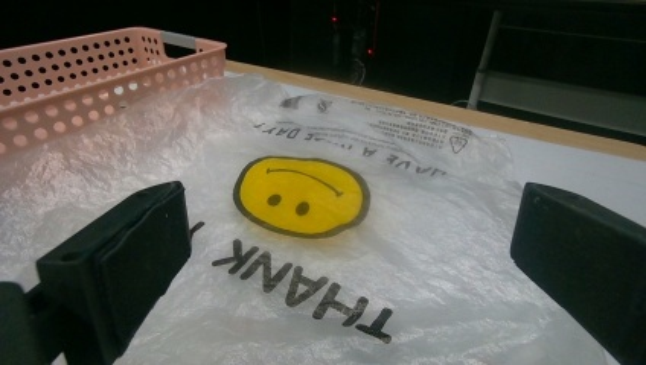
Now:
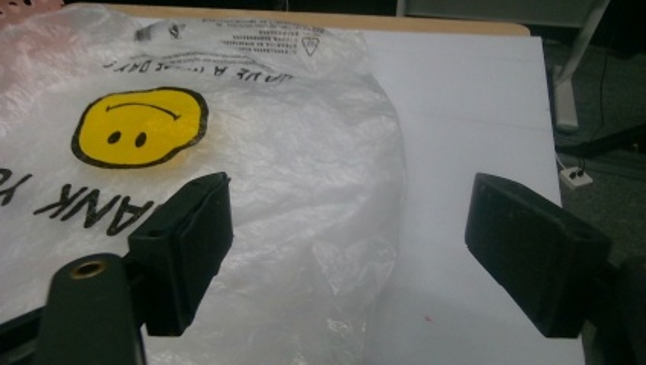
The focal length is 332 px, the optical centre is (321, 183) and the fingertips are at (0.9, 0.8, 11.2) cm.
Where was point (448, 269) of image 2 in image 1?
out of view
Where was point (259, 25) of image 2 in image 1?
[408, 116]
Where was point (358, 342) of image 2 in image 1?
out of view
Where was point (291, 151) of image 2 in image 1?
[455, 251]
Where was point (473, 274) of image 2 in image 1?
out of view
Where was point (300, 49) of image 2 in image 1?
[447, 145]
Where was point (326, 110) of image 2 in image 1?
[492, 217]
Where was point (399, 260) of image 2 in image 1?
out of view
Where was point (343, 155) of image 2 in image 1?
[511, 268]
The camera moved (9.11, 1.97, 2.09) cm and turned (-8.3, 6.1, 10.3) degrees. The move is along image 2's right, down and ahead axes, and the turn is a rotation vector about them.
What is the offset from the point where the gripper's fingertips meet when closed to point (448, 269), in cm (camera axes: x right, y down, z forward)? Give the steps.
Same point in image 1: out of view, so can't triangulate
Estimated depth ≈ 15.9 cm
Right of the camera = (x - centre x) · depth / focal length = (448 - 321) · 15.9 / 332 = 6.1 cm
Down from the camera = (y - centre y) · depth / focal length = (269 - 183) · 15.9 / 332 = 4.1 cm
Offset = (right, down, depth) - fingertips = (6.1, 4.1, 15.9) - (0.9, 0.8, 11.2) = (5.2, 3.3, 4.7) cm
Would the fingertips close on that exact spot? no
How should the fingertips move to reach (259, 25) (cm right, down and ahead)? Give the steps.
Same point in image 1: (408, 116)
Lens distortion: small
Without the rotation = (408, 116) rotated by (8.3, -6.1, -10.3) degrees = (356, 54)
Shift in x = 356 - 259 = 97 px
Pixels from centre = 356 - 321 = 35 px
Depth = (focal length · move right - pixels from centre · move ahead) / shift = (332 · 9.11 - 35 · 2.09) / 97 = (3024.52 - 73.15) / 97 = 2951.37 / 97 = 30.4 cm
Right of the camera ≈ -5.7 cm
Down from the camera ≈ -14.7 cm
Offset = (right, down, depth) - fingertips = (-5.7, -14.7, 30.4) - (0.9, 0.8, 11.2) = (-6.6, -15.5, 19.2) cm
Would the fingertips close on that exact spot? no
